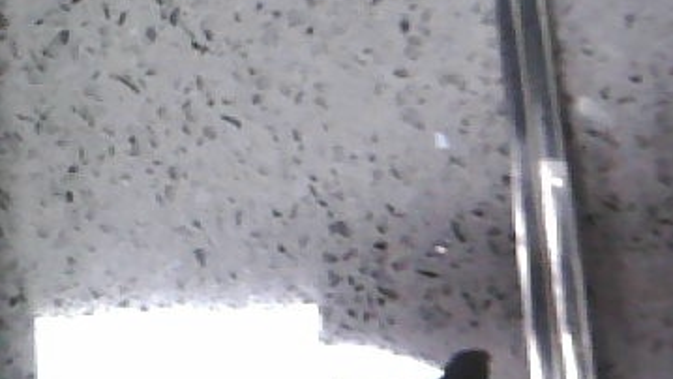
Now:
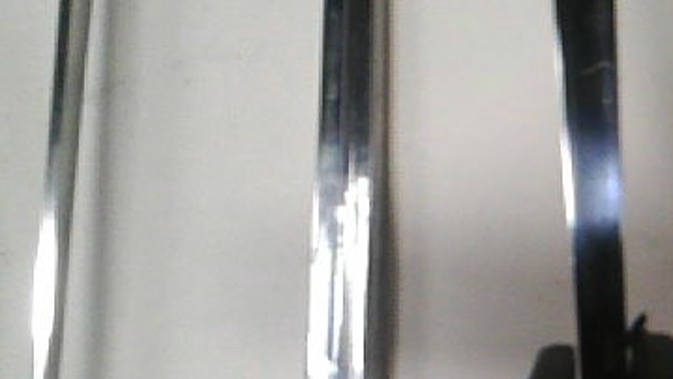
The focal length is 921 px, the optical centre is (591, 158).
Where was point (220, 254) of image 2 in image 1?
out of view
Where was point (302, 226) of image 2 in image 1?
out of view
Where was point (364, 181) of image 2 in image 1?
out of view
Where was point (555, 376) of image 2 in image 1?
on the gripper
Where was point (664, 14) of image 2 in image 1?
out of view
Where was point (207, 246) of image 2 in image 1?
out of view
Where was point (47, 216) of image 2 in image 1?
out of view
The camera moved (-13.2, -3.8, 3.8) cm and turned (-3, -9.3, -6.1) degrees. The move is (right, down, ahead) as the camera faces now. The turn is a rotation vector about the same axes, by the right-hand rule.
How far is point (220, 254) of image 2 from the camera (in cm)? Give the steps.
In image 1: out of view, so can't triangulate
Estimated depth ≈ 15.5 cm
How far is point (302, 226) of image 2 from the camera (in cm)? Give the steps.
In image 1: out of view, so can't triangulate
Estimated depth ≈ 15.3 cm
